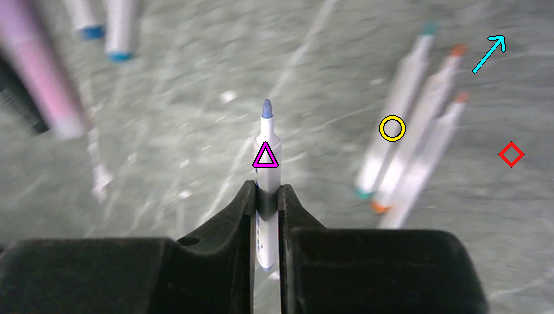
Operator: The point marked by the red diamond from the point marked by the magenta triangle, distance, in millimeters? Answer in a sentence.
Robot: The point marked by the magenta triangle lies at a distance from the point marked by the red diamond of about 156 millimetres.
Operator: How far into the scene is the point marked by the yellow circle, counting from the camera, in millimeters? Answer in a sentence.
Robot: The point marked by the yellow circle sits 180 millimetres from the camera.
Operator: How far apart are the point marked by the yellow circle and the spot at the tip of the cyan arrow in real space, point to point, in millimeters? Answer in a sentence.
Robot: distance from the point marked by the yellow circle to the spot at the tip of the cyan arrow is roughly 73 millimetres
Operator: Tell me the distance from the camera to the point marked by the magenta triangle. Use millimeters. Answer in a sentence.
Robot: The distance between the lens and the point marked by the magenta triangle is 121 millimetres.
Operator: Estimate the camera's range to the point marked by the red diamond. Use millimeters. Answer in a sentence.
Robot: The point marked by the red diamond appears at a camera distance of 172 millimetres.
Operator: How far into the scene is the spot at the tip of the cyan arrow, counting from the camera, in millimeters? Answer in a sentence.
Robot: The spot at the tip of the cyan arrow sits 151 millimetres from the camera.
